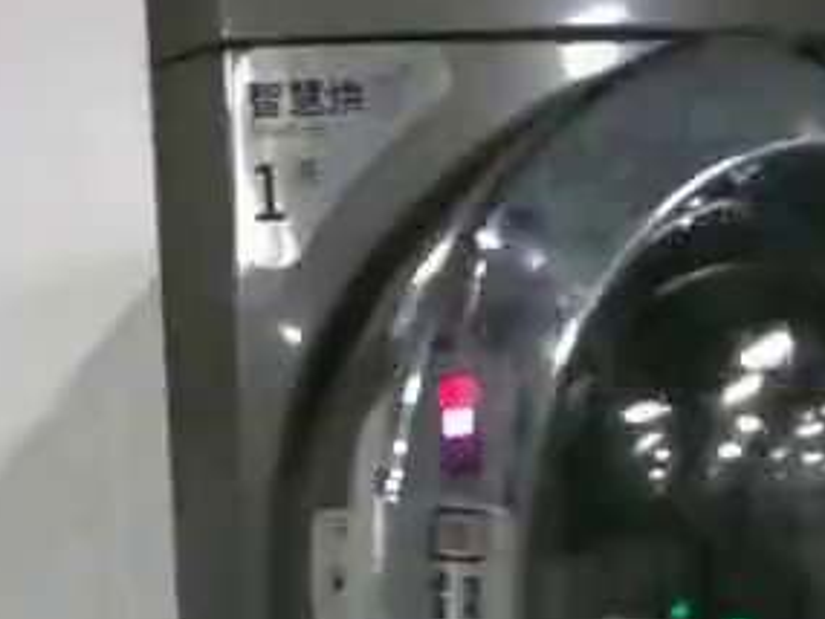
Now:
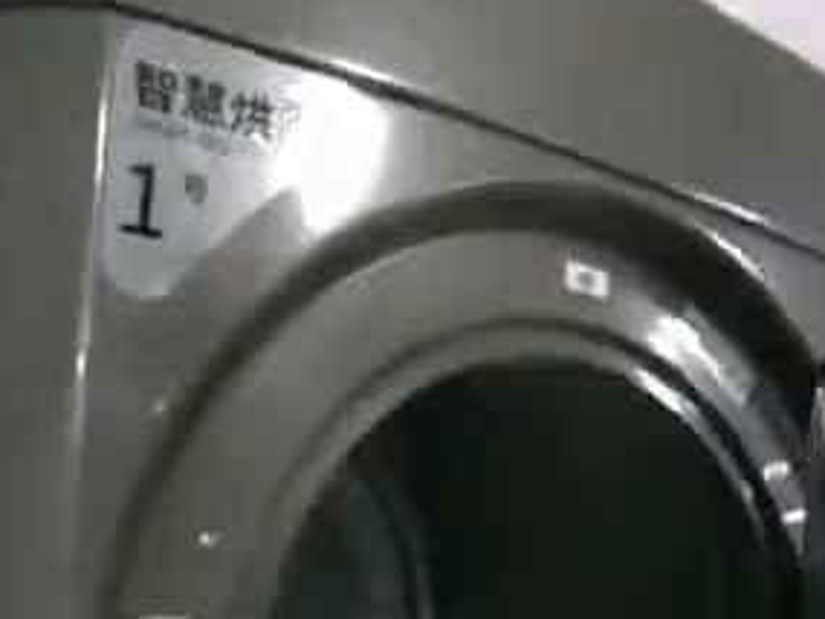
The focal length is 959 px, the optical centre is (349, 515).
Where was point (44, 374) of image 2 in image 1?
[218, 346]
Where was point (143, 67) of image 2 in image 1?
[253, 86]
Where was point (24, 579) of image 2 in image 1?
[224, 494]
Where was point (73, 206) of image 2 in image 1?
[220, 210]
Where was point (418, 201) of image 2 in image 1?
[510, 125]
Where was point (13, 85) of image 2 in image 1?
[169, 127]
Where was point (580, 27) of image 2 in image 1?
out of view
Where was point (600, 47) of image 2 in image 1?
out of view
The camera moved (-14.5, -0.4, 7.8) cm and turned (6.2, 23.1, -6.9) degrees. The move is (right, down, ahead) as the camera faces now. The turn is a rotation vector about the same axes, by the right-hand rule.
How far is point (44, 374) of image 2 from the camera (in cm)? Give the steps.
Same point in image 1: (218, 346)
Lens distortion: small
With the camera's turn undone = (218, 346) rotated by (-6.2, -23.1, 6.9) degrees = (-199, 394)
Parallax in x = -199 − 44 = -243 px
Pixels from centre = -199 − 349 = -548 px
Depth = (focal length × move right − pixels from centre × move ahead) ÷ parallax = (959 × (-14.5) − (-548) × 7.8) ÷ (-243) = (-13905.5 − (-4274.4)) ÷ (-243) = -9631.1 ÷ (-243) = 39.6 cm
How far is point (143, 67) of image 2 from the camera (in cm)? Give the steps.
Same point in image 1: (253, 86)
Lens distortion: small
With the camera's turn undone = (253, 86) rotated by (-6.2, -23.1, 6.9) degrees = (-109, 130)
Parallax in x = -109 − 143 = -252 px
Pixels from centre = -109 − 349 = -458 px
Depth = (focal length × move right − pixels from centre × move ahead) ÷ parallax = (959 × (-14.5) − (-458) × 7.8) ÷ (-252) = (-13905.5 − (-3572.4)) ÷ (-252) = -10333.1 ÷ (-252) = 41.0 cm
